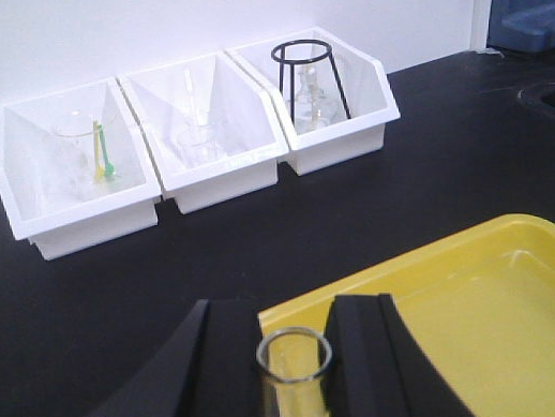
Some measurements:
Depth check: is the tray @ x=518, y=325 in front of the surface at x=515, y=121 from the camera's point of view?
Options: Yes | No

Yes

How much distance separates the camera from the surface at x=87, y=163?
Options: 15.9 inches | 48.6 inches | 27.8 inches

27.8 inches

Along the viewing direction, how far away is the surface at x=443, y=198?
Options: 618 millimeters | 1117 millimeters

618 millimeters

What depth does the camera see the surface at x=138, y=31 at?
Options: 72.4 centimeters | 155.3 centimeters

72.4 centimeters

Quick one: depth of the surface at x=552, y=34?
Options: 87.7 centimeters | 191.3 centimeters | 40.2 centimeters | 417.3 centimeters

87.7 centimeters

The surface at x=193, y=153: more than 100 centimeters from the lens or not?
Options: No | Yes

No

